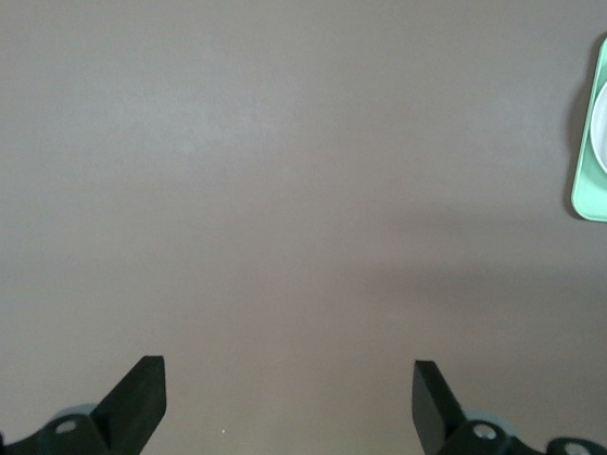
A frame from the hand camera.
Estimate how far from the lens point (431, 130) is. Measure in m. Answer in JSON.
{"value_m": 0.594}
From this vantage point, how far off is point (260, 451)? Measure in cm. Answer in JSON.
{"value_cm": 68.5}
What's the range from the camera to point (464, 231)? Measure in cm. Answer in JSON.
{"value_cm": 61.2}
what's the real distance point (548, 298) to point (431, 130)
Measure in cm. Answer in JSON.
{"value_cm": 30.8}
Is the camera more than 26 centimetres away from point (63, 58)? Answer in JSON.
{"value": true}
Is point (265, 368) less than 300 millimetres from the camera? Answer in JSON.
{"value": false}
